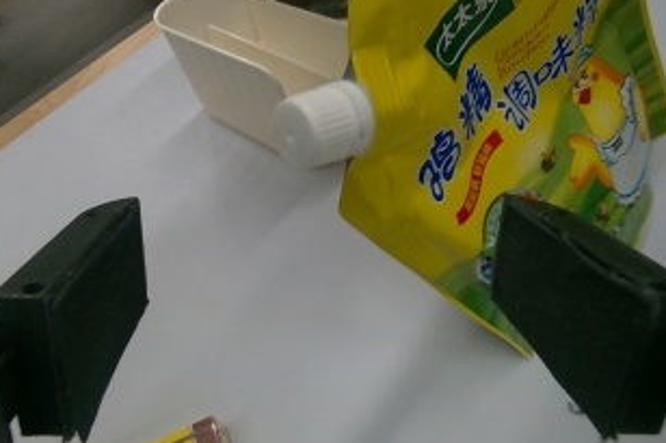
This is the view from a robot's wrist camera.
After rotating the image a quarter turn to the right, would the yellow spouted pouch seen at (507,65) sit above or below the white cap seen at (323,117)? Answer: Below
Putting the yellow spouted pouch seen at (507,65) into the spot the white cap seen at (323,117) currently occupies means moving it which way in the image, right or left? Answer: Left
